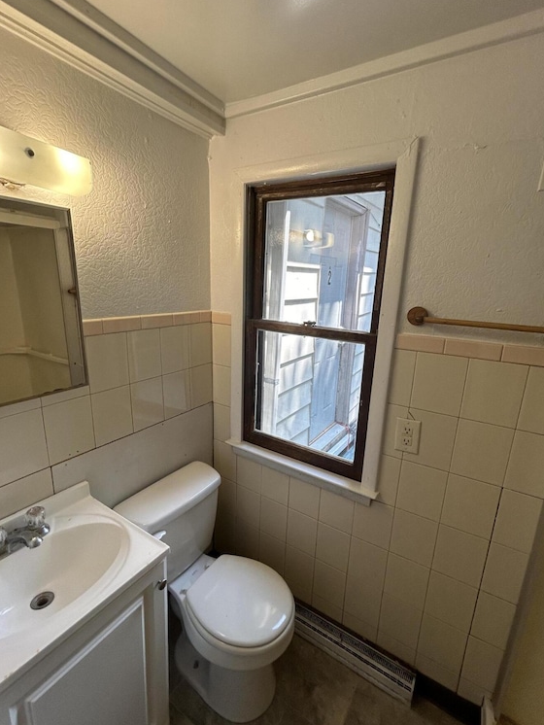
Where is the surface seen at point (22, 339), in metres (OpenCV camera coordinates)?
(-0.74, -0.07, 1.02)

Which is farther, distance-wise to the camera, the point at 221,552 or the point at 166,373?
the point at 221,552

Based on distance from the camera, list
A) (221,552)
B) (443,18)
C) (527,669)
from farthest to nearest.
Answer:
(221,552), (527,669), (443,18)

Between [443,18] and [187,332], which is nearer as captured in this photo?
[443,18]

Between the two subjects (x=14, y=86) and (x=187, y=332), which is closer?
(x=14, y=86)

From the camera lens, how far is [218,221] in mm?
1510

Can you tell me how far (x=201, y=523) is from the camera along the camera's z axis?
1.46 metres

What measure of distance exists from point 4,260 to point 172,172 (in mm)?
687

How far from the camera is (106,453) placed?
1.26m

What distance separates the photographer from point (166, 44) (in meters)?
1.04

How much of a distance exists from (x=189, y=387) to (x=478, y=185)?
1.27 m

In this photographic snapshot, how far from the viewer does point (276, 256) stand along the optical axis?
1.50m

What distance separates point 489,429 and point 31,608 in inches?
55.6

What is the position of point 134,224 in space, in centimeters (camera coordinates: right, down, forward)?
(-49, -49, 124)

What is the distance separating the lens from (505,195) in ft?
3.16

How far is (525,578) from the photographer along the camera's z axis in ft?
3.56

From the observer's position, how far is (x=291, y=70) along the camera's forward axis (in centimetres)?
114

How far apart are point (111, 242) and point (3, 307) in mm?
386

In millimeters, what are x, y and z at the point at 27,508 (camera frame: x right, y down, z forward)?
(-751, 449, 1055)

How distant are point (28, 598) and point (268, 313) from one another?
1249 millimetres

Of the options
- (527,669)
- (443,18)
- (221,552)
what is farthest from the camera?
(221,552)

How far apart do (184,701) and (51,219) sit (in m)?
1.78

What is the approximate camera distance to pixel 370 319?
1.27m
